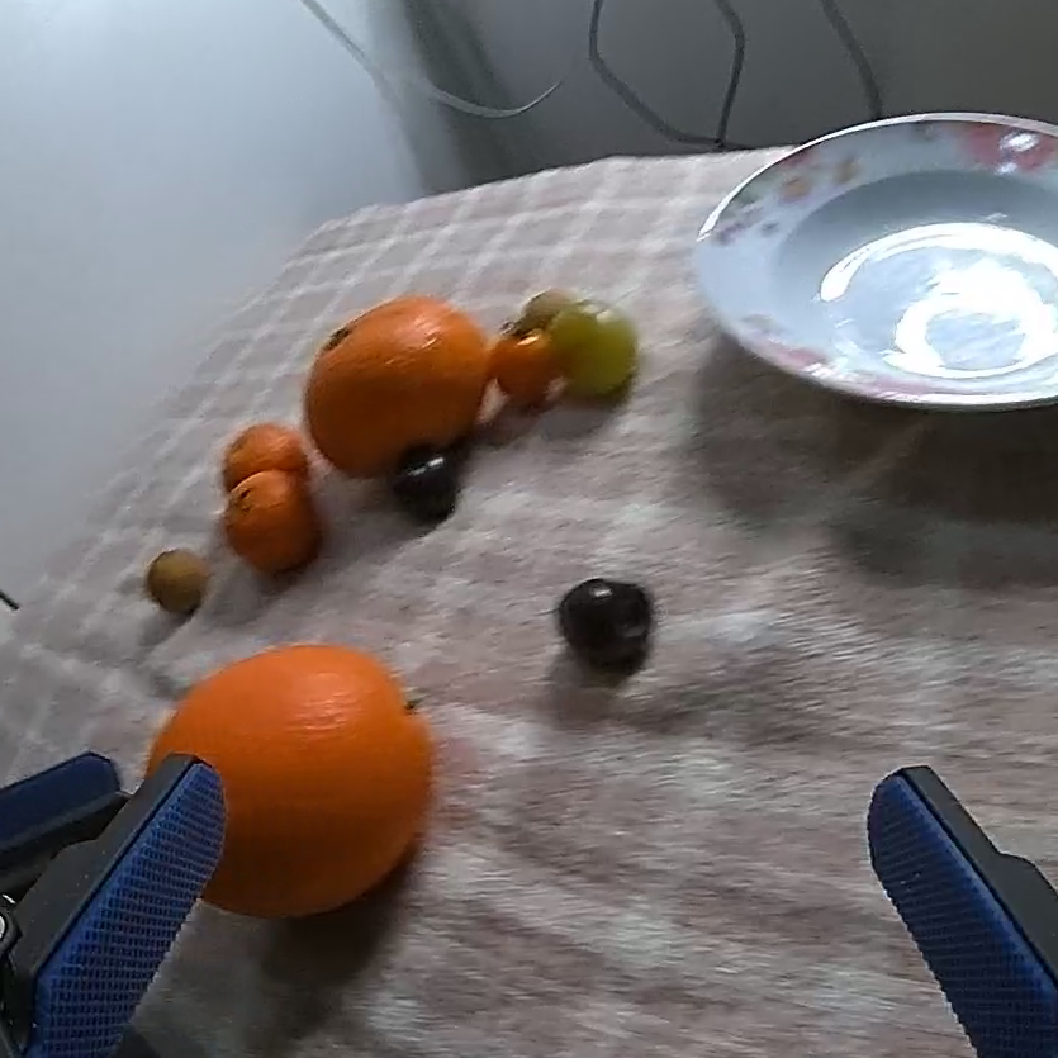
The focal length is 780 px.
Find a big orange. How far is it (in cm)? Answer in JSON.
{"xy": [314, 743], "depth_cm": 16.8}
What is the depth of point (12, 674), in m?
0.34
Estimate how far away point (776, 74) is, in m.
0.54
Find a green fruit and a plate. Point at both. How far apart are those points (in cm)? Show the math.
Green fruit: at (596, 342), depth ≈ 27.3 cm
Plate: at (933, 262), depth ≈ 25.4 cm
Gap across the image ≈ 13.2 cm
Depth gap = 27.3 − 25.4 = 1.9 cm
Total distance = √(gap across the image² + depth gap²) = √(13.2² + 1.9²) = 13.3 cm
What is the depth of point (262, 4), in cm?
46.9
